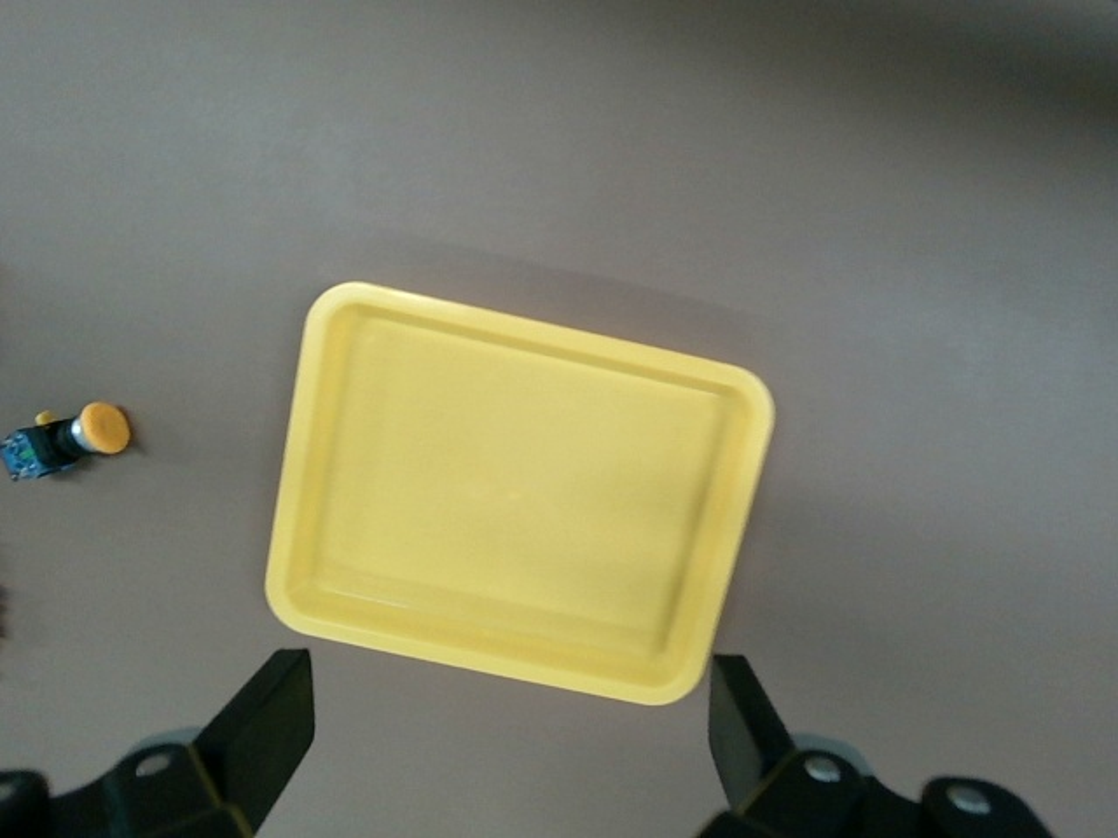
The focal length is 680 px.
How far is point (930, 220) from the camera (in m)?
0.48
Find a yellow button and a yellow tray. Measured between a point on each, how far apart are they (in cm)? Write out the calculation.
Yellow button: pixel (107, 432), depth: about 48.6 cm
Yellow tray: pixel (514, 493), depth: about 51.4 cm
Offset across the image: about 29.7 cm
Depth offset = 51.4 - 48.6 = 2.8 cm
Distance = sqrt(offset across the image^2 + depth offset^2) = sqrt(29.7^2 + 2.8^2) = 29.8 cm
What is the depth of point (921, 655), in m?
0.53
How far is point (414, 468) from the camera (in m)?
0.51
